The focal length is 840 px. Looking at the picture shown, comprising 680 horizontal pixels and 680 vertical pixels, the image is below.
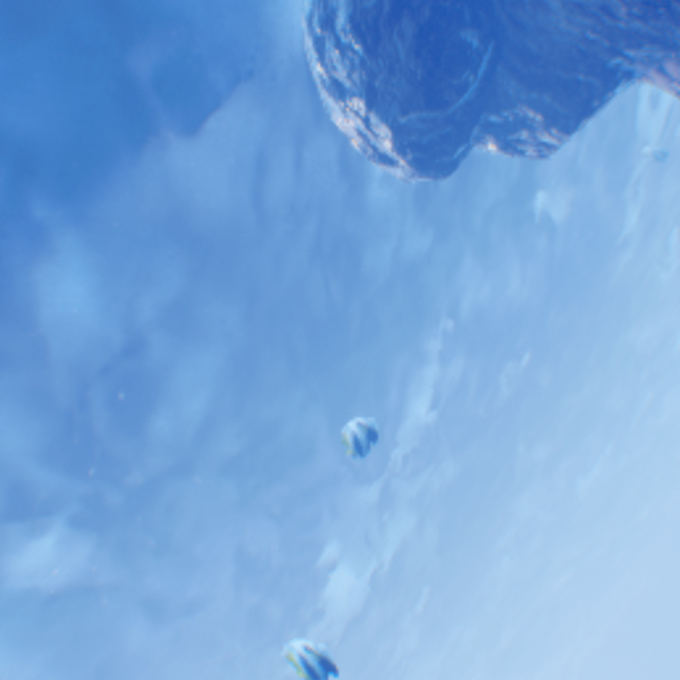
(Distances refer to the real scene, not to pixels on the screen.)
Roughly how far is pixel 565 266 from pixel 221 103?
14890 millimetres

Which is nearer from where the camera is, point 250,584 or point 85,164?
point 85,164

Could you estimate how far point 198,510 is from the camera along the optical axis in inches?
693

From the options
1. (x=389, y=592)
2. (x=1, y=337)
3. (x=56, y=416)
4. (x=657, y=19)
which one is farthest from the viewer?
(x=389, y=592)

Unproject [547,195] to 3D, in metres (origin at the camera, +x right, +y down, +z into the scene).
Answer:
(5.32, -3.76, 21.14)

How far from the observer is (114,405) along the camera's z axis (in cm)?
1410

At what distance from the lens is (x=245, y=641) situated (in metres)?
22.5

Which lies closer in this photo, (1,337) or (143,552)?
(1,337)

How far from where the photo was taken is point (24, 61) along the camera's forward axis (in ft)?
32.0

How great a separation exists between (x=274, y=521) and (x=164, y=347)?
7360 mm

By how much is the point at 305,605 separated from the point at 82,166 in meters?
16.3

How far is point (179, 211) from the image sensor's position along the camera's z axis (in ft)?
41.8

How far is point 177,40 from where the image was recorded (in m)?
11.0

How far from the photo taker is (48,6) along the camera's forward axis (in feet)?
31.4

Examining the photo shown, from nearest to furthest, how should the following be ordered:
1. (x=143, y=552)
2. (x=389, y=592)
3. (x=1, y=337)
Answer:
(x=1, y=337) → (x=143, y=552) → (x=389, y=592)

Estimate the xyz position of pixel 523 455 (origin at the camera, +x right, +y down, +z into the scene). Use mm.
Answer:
(6712, 4067, 30839)

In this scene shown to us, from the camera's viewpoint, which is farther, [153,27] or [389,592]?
[389,592]

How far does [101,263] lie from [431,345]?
10580mm

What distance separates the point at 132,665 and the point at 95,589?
3441 millimetres

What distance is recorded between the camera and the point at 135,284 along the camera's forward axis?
12937mm

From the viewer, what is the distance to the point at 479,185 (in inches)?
728

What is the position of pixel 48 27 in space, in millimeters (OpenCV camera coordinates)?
(-3430, -3716, 9714)

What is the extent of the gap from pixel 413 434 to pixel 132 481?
9474 millimetres
